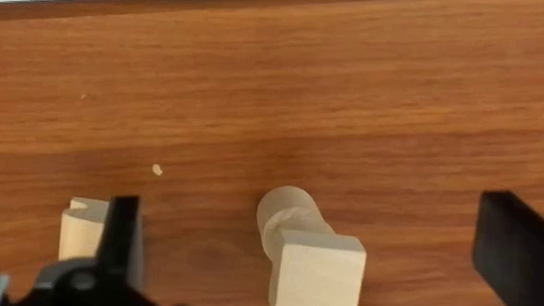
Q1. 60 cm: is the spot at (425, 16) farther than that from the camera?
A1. no

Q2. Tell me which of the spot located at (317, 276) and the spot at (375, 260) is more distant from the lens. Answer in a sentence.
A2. Out of the spot located at (317, 276) and the spot at (375, 260), the one further from the camera is the spot at (375, 260).

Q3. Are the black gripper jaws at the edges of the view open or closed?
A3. They are open.

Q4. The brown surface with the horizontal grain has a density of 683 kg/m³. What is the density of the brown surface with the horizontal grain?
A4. The density of the brown surface is 683 kg/m³.

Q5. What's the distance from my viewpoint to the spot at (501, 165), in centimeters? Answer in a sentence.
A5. Measured from the camera, the spot at (501, 165) is 30.4 cm away.

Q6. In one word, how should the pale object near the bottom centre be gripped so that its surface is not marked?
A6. Gently

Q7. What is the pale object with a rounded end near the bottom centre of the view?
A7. It appears to be a small wooden piece with a rounded end joined to a squared, block-like end.

